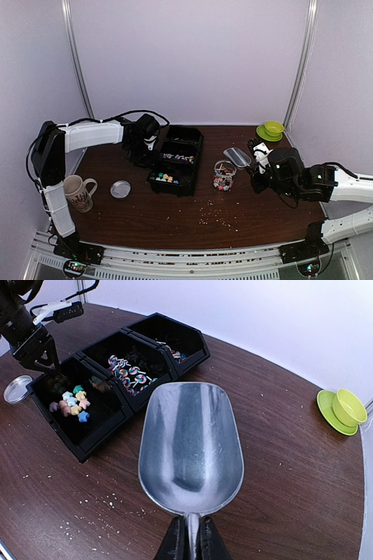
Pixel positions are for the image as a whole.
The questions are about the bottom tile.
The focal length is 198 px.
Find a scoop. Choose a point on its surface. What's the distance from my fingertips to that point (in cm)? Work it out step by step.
Where the fingertips would meet: at (192, 524), depth ≈ 9.2 cm
Scoop: at (189, 449), depth ≈ 13.6 cm
Ahead = object depth - fingertip depth = 13.6 - 9.2 = 4.4 cm
Right of the fingertips ≈ -0.2 cm
Down from the fingertips ≈ -3.3 cm
Straight-line distance = sqrt(ahead^2 + right^2 + down^2) = sqrt(4.4^2 + (-0.2)^2 + (-3.3)^2) = 5.5 cm
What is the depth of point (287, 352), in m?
0.505
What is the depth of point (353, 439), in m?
0.398
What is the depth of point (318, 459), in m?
0.350
